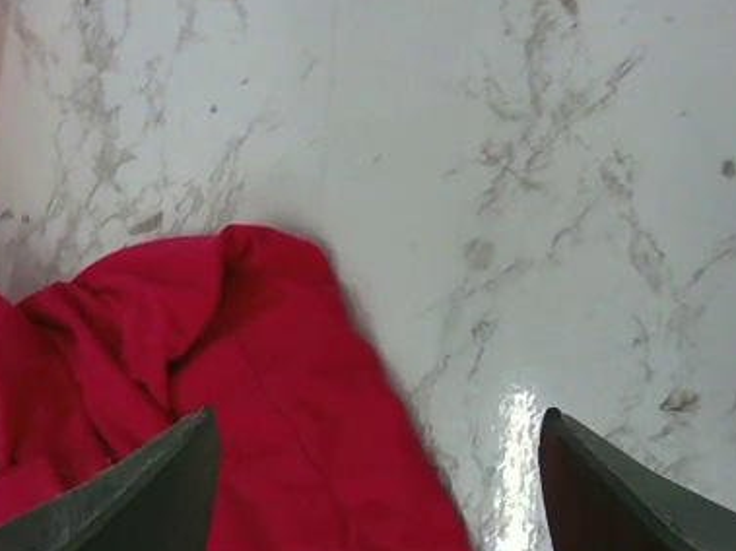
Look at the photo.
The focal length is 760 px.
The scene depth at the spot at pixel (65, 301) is 39.7 cm.
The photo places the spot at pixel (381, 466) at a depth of 30.8 cm.
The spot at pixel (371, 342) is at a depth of 32.8 cm.
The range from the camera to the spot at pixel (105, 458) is 36.0 cm.
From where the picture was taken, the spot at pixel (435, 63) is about 33.2 cm away.
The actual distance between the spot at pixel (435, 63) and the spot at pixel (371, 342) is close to 12.3 cm.
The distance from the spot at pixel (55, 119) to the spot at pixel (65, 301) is 13.0 cm.
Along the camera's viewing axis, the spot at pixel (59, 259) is 44.6 cm out.
